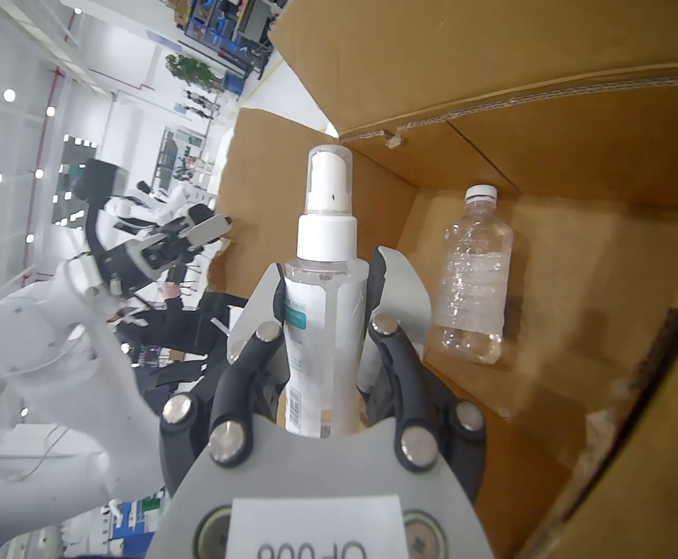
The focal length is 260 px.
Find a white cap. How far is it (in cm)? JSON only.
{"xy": [479, 192], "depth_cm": 26.4}
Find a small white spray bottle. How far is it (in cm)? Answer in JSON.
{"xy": [326, 280], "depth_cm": 10.3}
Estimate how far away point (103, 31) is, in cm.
482.8
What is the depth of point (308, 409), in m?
0.12
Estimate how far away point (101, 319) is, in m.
0.28
